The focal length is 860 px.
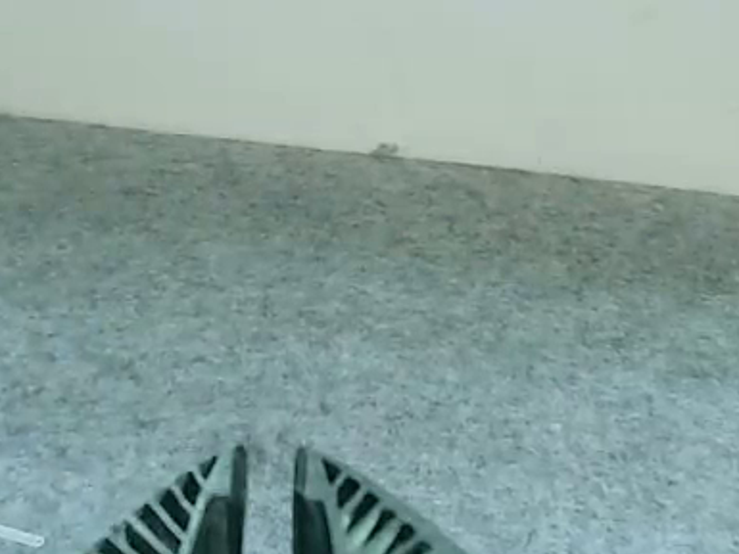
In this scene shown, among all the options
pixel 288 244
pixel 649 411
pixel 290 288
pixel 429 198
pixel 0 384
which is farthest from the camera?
pixel 429 198

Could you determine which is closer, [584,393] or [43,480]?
[43,480]

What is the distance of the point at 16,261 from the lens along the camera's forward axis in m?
0.344

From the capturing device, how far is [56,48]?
433 millimetres

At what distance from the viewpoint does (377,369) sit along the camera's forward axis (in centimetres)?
31.4

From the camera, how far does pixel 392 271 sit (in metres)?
0.368

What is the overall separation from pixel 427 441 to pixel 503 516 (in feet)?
0.119

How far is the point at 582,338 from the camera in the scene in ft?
1.131

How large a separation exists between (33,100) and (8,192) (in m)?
0.084

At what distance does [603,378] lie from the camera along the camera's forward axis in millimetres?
326

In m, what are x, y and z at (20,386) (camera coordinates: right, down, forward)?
(-0.119, 0.037, 0.286)

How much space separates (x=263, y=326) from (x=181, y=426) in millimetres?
60

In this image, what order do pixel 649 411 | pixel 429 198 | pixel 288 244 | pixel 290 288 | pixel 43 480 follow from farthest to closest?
pixel 429 198 > pixel 288 244 > pixel 290 288 > pixel 649 411 > pixel 43 480

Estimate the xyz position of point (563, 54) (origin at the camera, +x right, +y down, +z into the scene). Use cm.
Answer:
(9.3, -10.7, 42.8)

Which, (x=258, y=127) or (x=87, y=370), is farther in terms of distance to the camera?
(x=258, y=127)

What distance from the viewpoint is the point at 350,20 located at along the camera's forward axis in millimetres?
421

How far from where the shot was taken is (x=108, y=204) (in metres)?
0.388

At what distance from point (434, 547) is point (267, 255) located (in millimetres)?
278

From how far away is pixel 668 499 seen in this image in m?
0.280

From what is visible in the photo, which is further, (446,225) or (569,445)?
(446,225)

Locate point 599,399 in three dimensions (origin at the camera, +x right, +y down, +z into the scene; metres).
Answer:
(0.082, 0.044, 0.316)

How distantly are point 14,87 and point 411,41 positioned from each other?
0.680 feet

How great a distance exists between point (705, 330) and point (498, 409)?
108mm
